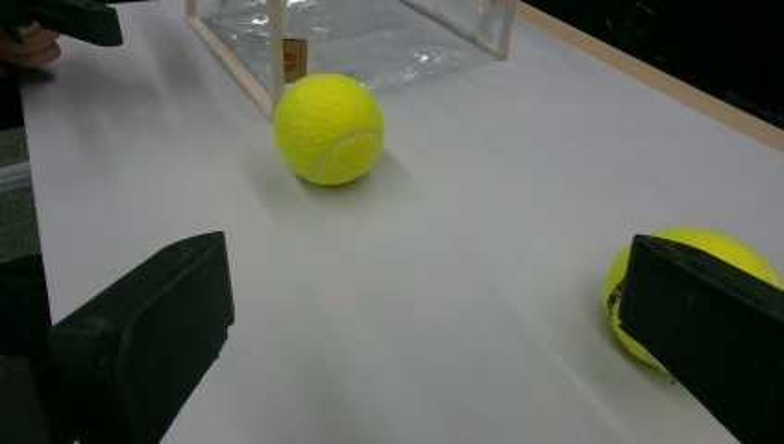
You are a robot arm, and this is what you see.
The physical width of the tennis ball @ (328, 124) comes out to 0.06 metres.
The depth of the tennis ball @ (328, 124) is 0.22 metres.
